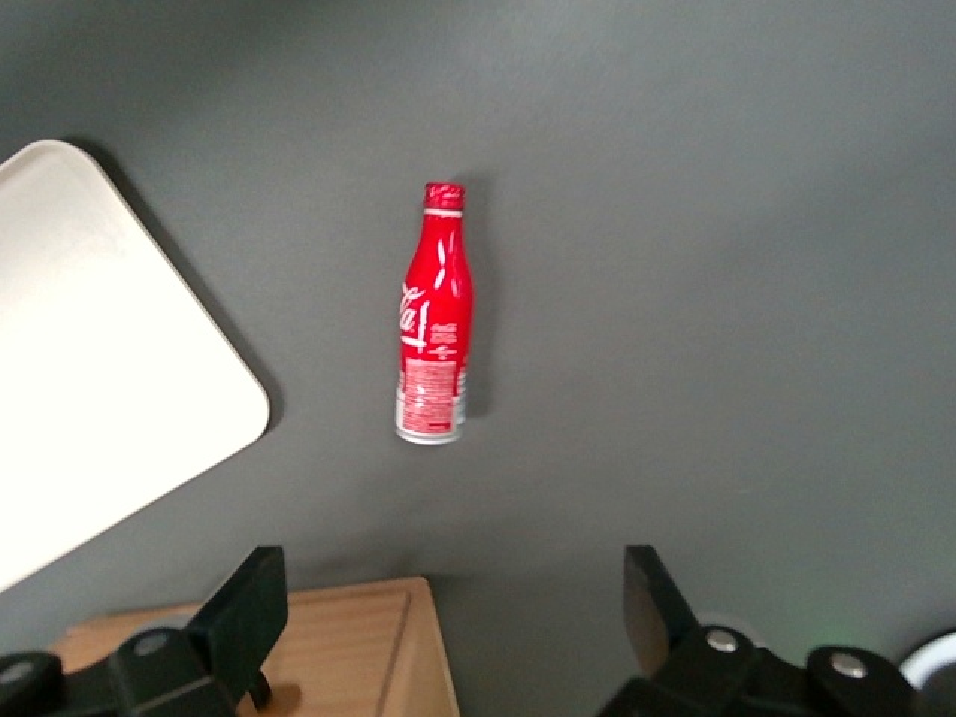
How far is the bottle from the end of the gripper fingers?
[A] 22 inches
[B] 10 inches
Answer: B
